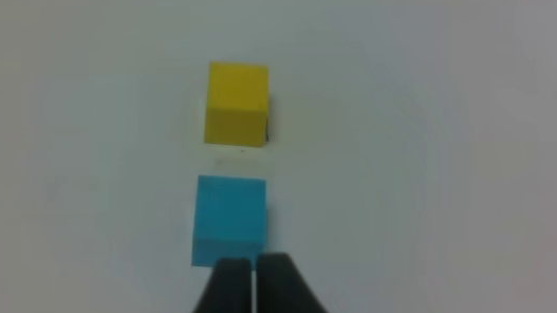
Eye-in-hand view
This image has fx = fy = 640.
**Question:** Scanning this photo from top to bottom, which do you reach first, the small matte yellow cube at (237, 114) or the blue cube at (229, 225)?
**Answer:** the small matte yellow cube

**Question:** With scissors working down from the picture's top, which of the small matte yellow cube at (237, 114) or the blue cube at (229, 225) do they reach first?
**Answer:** the small matte yellow cube

